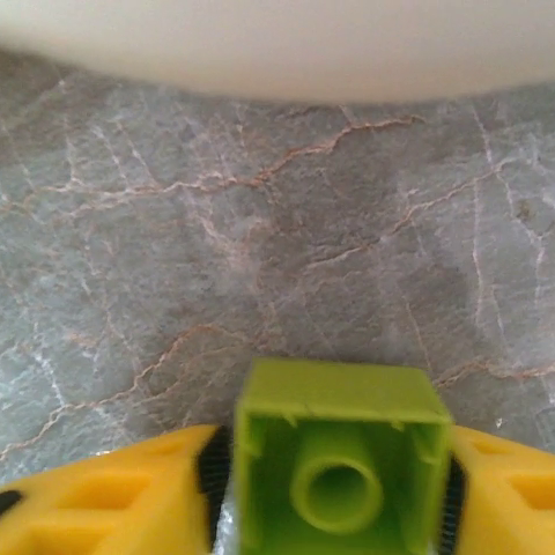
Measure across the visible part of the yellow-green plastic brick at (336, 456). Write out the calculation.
Actual size ≈ 3.6 cm
Edge pixels: (234, 456), (450, 456)
Size in the image = 450 - 234 = 216 px
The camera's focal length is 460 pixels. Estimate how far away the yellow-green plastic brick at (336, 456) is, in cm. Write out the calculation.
Depth = focal length · actual size / size in the image = 460 · 3.6 / 216 = 7.7 cm
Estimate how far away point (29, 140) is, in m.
0.08
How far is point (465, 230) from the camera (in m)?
0.09
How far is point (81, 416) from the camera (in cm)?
9.2
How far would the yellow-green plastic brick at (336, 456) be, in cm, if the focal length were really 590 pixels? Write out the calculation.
Depth = focal length · actual size / size in the image = 590 · 3.6 / 216 = 9.8 cm
